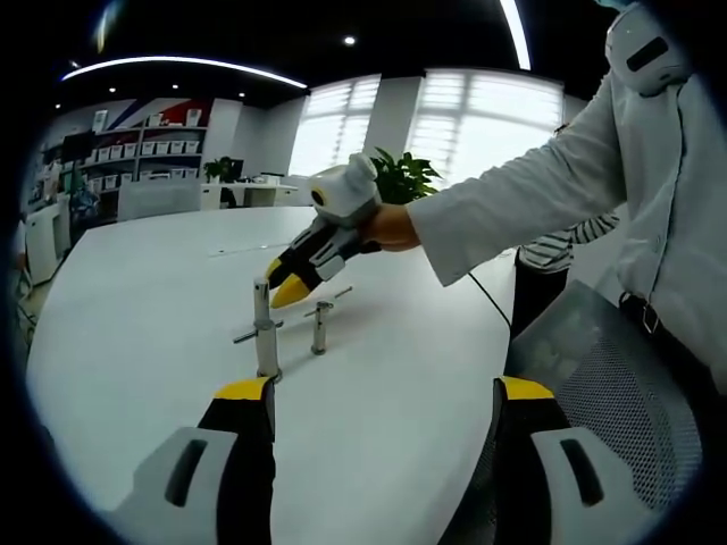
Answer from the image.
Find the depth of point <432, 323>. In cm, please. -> 38.5 centimeters, roughly.
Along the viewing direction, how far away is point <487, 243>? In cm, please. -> Point <487, 243> sits about 27.6 centimeters away.
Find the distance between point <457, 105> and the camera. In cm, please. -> 213.9 centimeters.
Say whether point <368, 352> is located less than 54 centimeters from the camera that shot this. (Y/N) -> Y
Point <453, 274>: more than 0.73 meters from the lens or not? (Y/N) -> N
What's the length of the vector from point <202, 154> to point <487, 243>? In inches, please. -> ~220.8 inches
